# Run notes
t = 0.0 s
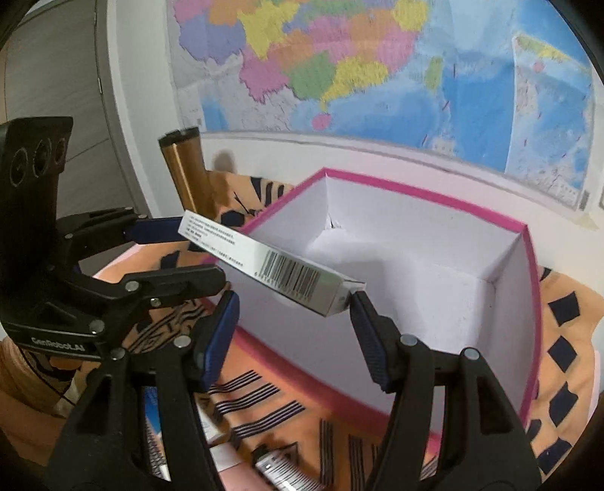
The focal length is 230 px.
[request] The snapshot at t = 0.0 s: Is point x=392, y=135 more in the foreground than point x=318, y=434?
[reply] Nope
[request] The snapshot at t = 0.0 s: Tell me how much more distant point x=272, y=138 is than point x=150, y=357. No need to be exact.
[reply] 0.34 metres
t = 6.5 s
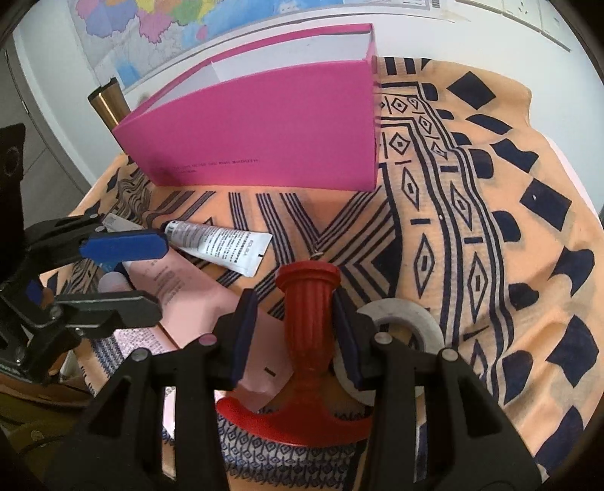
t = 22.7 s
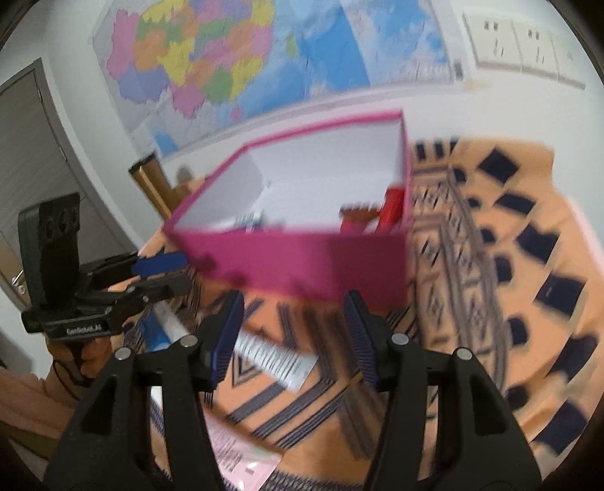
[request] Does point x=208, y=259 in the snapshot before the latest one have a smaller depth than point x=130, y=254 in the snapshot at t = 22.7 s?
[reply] Yep
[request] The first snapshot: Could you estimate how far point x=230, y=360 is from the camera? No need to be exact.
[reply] 0.23 metres
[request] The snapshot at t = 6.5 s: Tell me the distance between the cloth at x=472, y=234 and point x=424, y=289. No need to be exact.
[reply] 0.06 metres
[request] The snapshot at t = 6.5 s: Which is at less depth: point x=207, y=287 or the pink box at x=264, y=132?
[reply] Point x=207, y=287
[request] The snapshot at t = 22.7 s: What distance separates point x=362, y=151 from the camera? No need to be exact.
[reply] 0.34 metres
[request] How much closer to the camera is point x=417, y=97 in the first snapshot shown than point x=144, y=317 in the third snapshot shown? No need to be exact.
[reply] 0.10 metres
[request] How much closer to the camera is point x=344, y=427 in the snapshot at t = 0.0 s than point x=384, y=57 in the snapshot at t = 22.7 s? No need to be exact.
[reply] 0.09 metres
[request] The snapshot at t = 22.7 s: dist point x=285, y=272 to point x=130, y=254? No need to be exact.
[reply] 0.17 metres
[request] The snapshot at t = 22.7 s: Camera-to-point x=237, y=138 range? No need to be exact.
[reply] 0.47 metres
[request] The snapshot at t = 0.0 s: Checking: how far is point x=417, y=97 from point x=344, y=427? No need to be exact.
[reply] 0.36 metres
